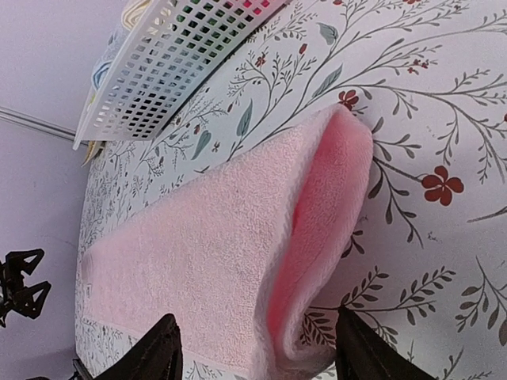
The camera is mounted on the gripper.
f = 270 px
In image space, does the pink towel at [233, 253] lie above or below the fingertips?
above
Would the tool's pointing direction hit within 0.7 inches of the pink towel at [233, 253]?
no
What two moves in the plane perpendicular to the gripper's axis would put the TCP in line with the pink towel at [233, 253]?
left 1.5 centimeters and down 2.6 centimeters
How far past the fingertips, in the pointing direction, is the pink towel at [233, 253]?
7.7 centimeters
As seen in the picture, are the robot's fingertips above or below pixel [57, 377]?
above
